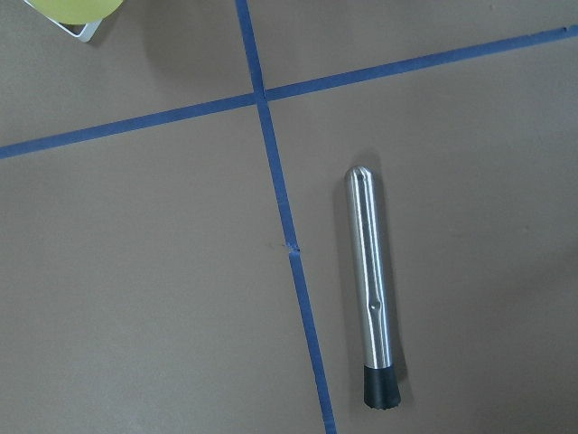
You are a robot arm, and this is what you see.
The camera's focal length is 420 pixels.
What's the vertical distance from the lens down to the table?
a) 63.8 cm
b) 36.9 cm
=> b) 36.9 cm
